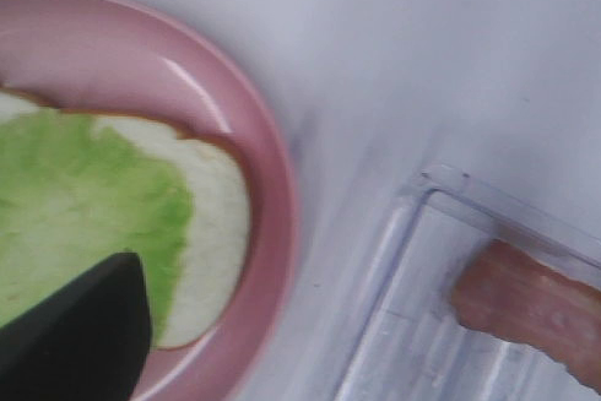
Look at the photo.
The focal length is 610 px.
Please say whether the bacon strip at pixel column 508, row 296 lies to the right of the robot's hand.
Yes.
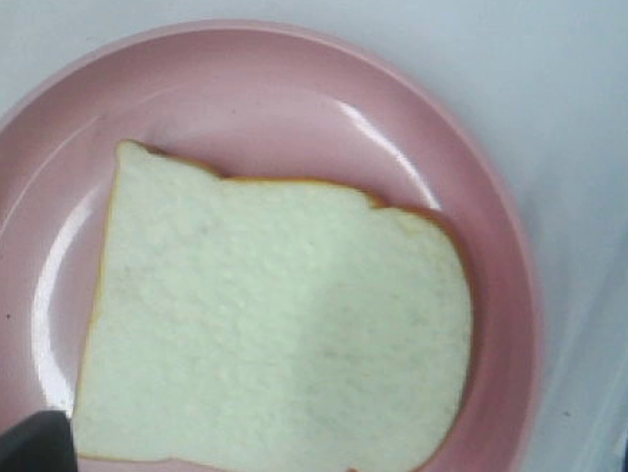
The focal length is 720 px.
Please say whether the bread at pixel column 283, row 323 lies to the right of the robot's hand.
No.
